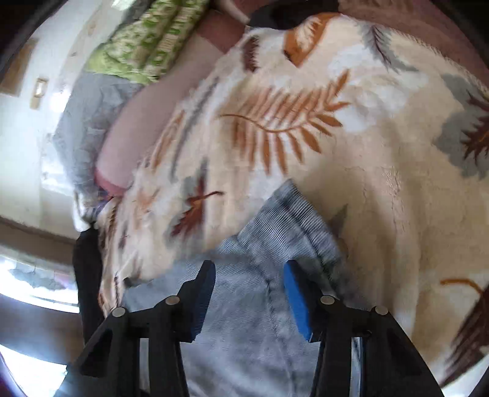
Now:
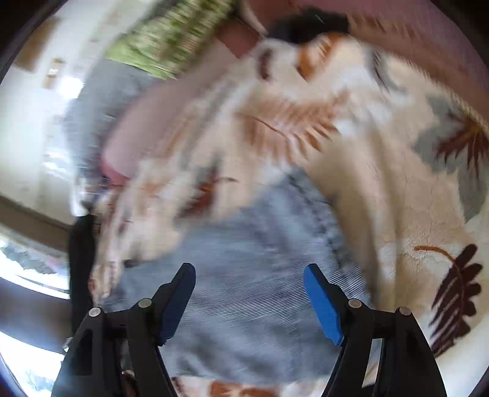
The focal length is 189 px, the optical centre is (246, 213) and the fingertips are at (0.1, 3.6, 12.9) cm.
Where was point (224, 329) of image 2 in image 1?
[223, 360]
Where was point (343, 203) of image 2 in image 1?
[351, 226]
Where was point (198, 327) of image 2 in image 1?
[199, 357]
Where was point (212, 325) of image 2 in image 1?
[212, 355]
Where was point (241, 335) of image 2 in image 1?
[239, 368]
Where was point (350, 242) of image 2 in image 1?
[362, 276]
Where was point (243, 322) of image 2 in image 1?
[240, 356]
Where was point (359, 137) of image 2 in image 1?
[368, 131]
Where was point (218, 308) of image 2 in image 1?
[215, 339]
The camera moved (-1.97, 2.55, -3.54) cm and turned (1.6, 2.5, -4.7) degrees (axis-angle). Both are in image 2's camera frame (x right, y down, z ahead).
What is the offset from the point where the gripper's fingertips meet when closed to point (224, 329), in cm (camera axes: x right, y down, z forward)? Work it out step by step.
Same point in image 1: (223, 360)
Lens distortion: too large to triangulate
Depth ~ 17.3 cm
Right of the camera ~ -2.4 cm
Down from the camera ~ 12.4 cm
Offset = (right, down, depth) - fingertips = (-2.4, 12.4, 17.3) - (0.1, 3.6, 12.9) = (-2.5, 8.8, 4.4) cm
Between the fingers? no
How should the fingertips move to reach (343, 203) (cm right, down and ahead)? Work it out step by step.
Same point in image 1: (351, 226)
Lens distortion: significant, but it mostly cancels in the depth
With the camera's turn undone = (351, 226) rotated by (-1.6, -2.5, 4.7) degrees = (339, 239)
Disparity in y = 239 - 203 = 36 px
Pixels from centre = 239 - 213 = 26 px
Depth = (focal length * move down - pixels from centre * move ahead) / disparity = (189 * 2.55 - 26 * (-3.54)) / 36 = (481.95 - (-92.04)) / 36 = 573.99 / 36 = 15.9 cm
Right of the camera ~ 9.0 cm
Down from the camera ~ -0.9 cm
Offset = (right, down, depth) - fingertips = (9.0, -0.9, 15.9) - (0.1, 3.6, 12.9) = (8.9, -4.5, 3.0) cm
Between the fingers? no
